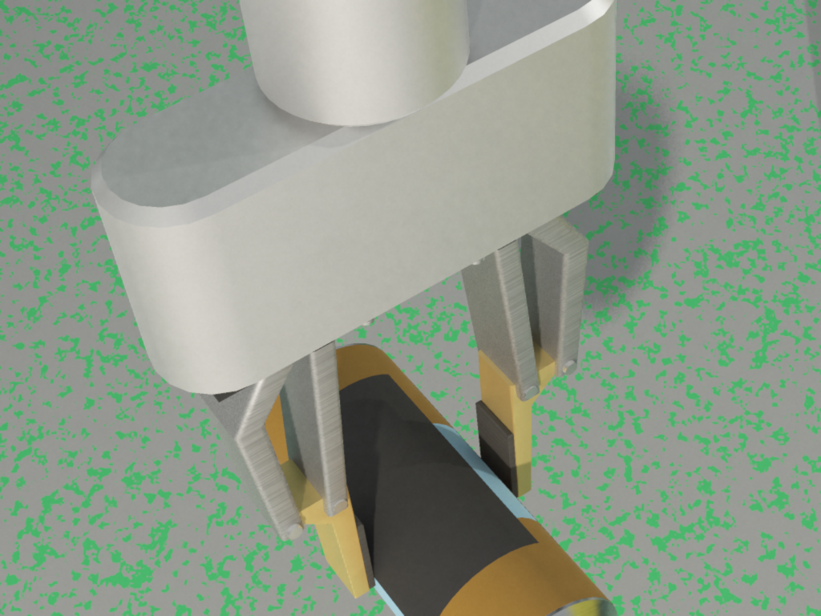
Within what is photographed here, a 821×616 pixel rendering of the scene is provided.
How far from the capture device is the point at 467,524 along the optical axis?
0.451 m

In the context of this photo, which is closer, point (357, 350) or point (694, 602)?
point (357, 350)

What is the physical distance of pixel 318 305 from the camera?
0.358 m

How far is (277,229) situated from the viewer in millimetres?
334

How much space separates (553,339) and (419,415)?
6.2 cm

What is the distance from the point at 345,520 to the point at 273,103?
15.0cm

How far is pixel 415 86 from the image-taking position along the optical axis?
0.324 meters

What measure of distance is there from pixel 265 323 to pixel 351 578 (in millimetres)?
135

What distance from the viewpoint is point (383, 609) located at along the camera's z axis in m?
0.607

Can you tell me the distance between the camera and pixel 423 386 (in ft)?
2.137

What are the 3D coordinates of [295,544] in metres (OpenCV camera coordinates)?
(-0.048, 0.098, 0.619)

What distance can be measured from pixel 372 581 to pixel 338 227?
0.527ft

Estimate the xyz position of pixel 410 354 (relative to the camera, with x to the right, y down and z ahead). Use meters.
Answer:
(0.000, 0.020, 0.658)

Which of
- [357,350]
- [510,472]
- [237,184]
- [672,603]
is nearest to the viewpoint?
[237,184]

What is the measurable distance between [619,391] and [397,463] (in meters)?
0.205

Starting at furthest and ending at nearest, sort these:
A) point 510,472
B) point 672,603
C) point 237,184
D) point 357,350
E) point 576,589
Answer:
point 672,603 → point 357,350 → point 510,472 → point 576,589 → point 237,184

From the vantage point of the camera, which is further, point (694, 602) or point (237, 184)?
point (694, 602)

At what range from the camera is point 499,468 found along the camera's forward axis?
48.3cm

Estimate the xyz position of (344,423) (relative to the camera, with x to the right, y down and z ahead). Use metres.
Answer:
(-0.021, 0.037, 0.483)

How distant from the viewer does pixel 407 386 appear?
501mm

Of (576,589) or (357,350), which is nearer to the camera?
(576,589)

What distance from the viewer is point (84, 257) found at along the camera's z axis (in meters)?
0.679

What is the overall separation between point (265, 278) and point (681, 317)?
36.0cm
